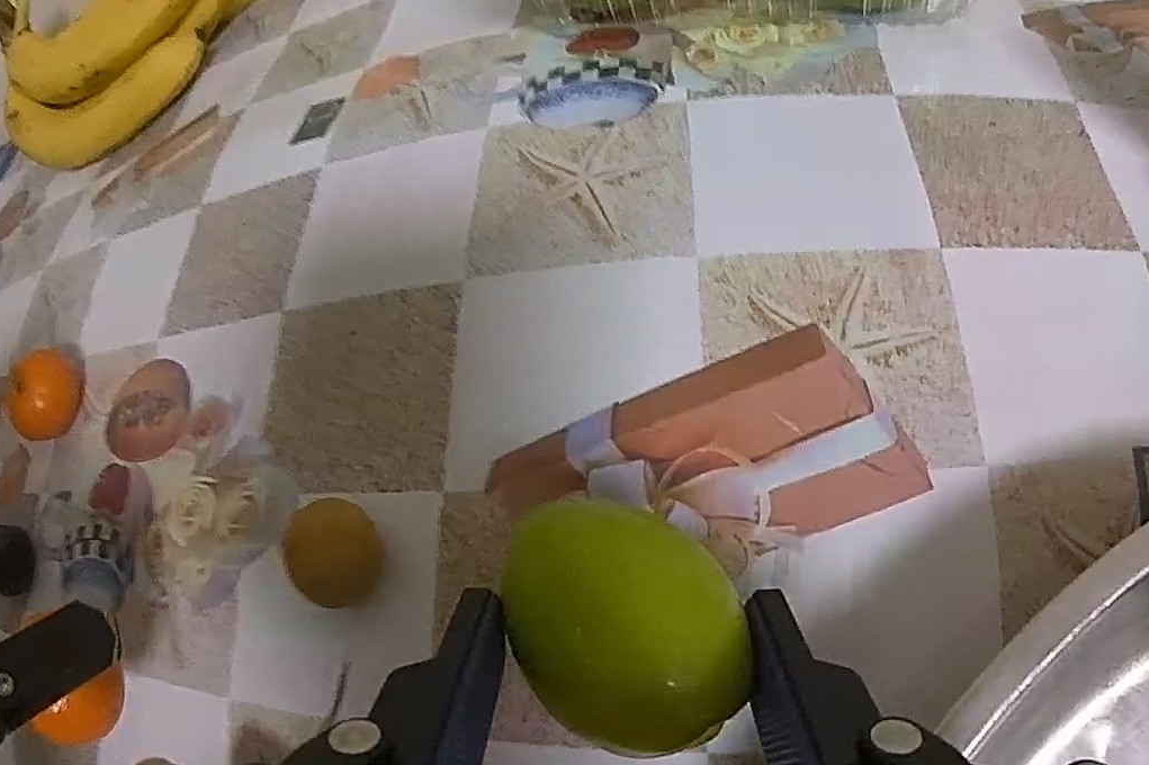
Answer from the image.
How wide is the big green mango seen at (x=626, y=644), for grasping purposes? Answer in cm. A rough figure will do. approximately 4 cm
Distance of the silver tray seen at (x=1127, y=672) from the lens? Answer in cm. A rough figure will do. approximately 12 cm
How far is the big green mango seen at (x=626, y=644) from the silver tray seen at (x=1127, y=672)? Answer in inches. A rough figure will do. approximately 5 in
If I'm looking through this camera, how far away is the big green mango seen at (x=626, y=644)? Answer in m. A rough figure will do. approximately 0.10 m
